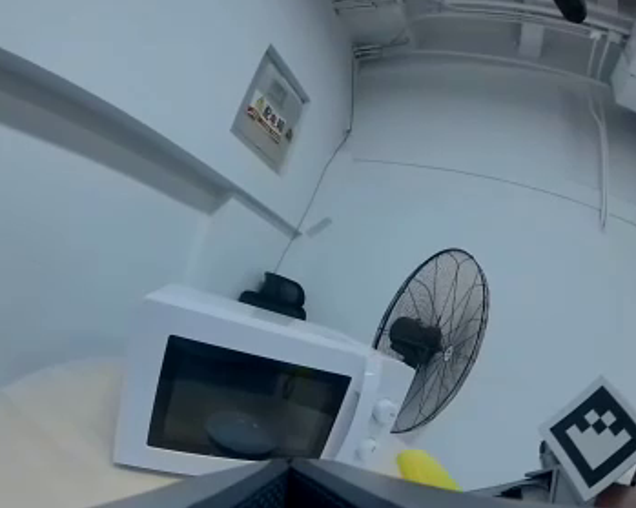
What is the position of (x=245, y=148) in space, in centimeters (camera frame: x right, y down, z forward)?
(-33.7, -52.2, 132.3)

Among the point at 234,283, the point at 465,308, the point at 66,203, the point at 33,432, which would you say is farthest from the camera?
the point at 234,283

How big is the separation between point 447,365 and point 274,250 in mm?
1166

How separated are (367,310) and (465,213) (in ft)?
2.69

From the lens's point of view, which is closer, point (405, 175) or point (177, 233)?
point (177, 233)

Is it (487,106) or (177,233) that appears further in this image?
(487,106)

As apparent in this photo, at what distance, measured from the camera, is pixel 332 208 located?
195.8 cm

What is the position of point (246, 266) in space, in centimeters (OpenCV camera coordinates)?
(-40.4, 6.4, 155.3)

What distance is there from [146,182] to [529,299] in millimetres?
1947

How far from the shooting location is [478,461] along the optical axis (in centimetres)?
115.3

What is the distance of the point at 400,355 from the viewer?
44.35 inches

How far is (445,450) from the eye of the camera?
1230 mm

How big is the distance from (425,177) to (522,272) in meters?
0.80

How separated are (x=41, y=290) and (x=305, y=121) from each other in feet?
5.37

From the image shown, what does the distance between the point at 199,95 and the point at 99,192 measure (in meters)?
0.55

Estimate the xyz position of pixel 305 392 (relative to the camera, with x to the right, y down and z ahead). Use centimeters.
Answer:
(-1.5, 19.4, 35.4)

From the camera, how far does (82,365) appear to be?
47.3 centimetres

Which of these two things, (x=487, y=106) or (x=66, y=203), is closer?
(x=66, y=203)

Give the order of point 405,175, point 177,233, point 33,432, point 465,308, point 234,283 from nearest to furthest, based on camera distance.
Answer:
point 33,432
point 465,308
point 177,233
point 234,283
point 405,175

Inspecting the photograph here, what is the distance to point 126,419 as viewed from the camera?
0.25 metres

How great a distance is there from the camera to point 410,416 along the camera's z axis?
3.495 feet

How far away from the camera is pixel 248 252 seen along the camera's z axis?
1547mm

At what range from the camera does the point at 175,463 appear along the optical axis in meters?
0.27
